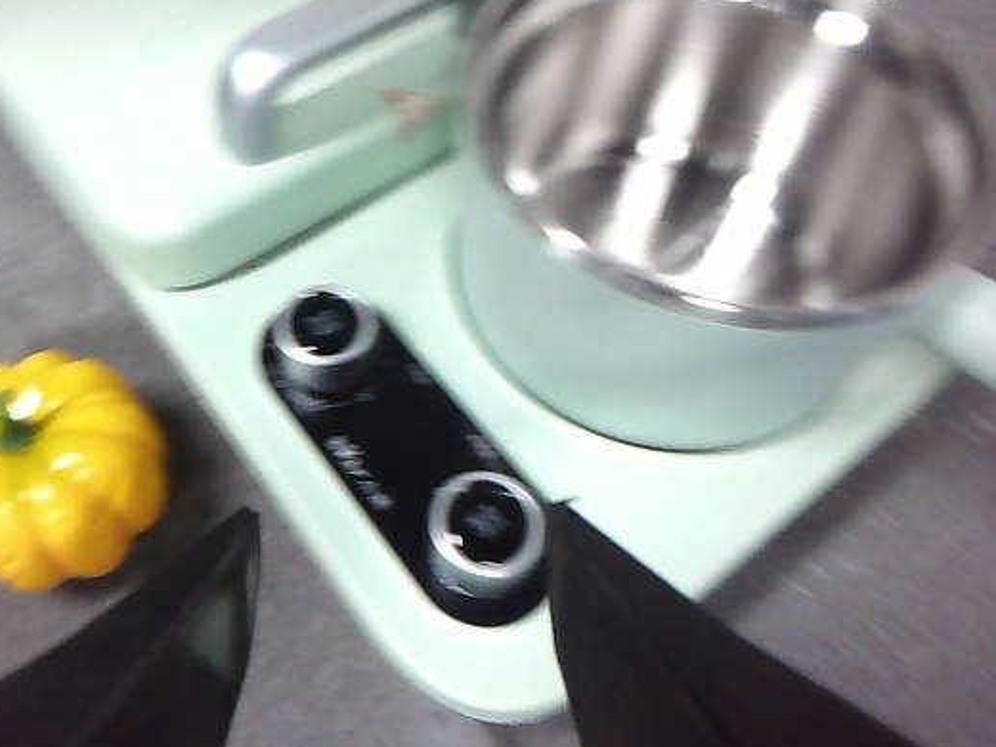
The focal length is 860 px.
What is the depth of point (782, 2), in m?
0.29
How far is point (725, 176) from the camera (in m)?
0.31
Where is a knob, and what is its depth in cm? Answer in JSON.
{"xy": [327, 335], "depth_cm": 29.1}
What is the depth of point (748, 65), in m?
0.30
